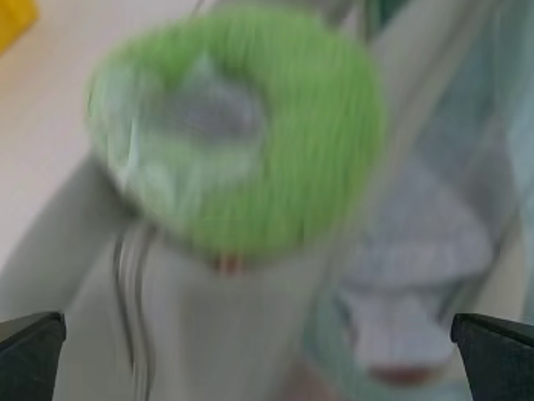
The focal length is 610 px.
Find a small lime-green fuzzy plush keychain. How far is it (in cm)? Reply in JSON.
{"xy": [234, 119], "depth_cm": 11.9}
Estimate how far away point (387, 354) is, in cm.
24.6
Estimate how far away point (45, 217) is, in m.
0.134
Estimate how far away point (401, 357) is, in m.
0.243
